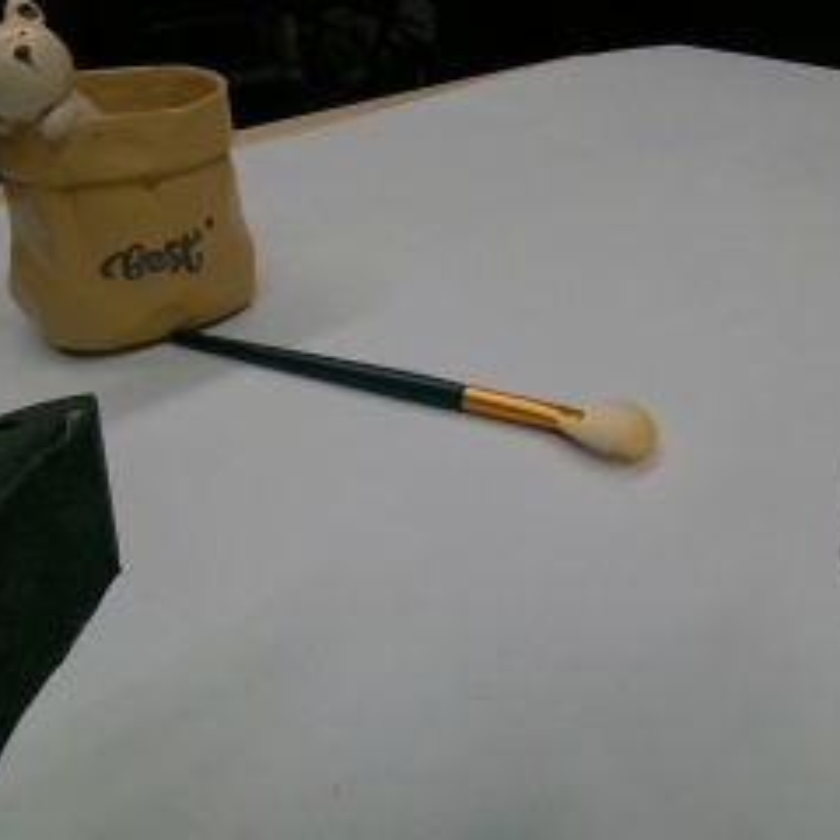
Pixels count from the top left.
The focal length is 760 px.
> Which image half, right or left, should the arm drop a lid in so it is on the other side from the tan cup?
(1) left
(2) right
(2) right
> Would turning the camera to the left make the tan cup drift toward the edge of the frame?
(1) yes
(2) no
(2) no
